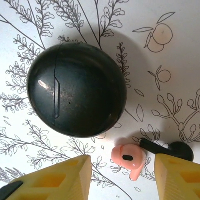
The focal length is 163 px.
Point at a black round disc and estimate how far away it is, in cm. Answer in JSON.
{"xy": [76, 89], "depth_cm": 7.2}
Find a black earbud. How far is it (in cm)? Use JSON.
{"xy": [169, 148], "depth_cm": 10.1}
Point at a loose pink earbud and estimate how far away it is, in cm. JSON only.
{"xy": [128, 158], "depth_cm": 9.8}
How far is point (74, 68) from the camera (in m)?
0.068
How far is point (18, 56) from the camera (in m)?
0.090
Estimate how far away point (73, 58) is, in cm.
6.8
